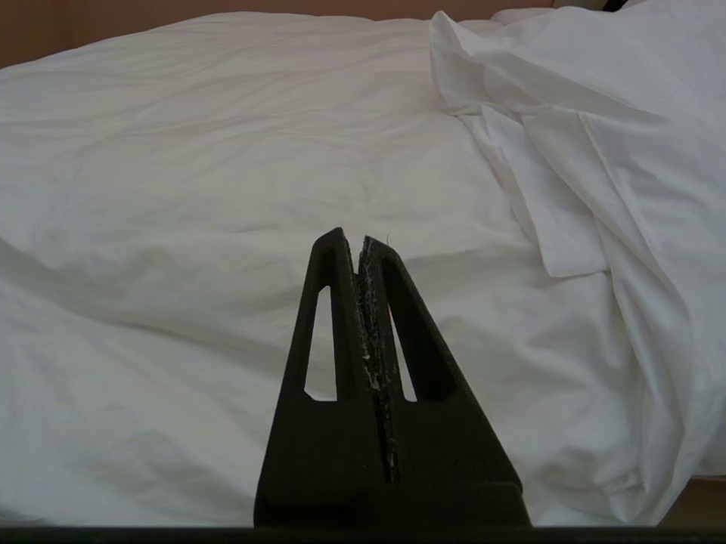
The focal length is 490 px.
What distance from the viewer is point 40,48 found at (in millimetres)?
2079

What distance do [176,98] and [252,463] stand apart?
1.801 feet

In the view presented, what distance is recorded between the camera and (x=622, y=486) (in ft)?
1.359

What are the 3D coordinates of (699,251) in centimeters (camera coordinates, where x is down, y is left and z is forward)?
(-1.5, -25.0, 38.6)

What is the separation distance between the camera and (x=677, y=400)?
38.6cm

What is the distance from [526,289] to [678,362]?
0.384ft

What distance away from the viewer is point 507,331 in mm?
412

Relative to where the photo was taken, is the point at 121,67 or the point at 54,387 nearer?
the point at 54,387

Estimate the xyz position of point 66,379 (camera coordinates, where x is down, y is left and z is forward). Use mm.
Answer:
(96, 265, 413)

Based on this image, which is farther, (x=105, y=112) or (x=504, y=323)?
(x=105, y=112)

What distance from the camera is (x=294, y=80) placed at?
2.512 feet

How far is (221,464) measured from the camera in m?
0.397

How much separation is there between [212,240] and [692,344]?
388mm

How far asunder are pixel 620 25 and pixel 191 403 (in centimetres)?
55.5

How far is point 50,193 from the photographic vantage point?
450 millimetres

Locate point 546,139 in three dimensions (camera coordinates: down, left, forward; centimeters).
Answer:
(-12.2, -16.8, 46.8)

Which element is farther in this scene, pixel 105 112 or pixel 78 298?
pixel 105 112

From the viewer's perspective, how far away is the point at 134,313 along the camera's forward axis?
437 millimetres

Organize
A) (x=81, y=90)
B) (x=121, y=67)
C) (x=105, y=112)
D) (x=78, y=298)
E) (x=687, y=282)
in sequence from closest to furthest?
(x=687, y=282) < (x=78, y=298) < (x=105, y=112) < (x=81, y=90) < (x=121, y=67)

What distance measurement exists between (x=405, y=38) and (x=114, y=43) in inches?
28.59

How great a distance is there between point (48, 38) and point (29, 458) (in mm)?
2449

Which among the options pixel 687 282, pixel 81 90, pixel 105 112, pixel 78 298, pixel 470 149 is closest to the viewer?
pixel 687 282

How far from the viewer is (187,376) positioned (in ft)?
1.424
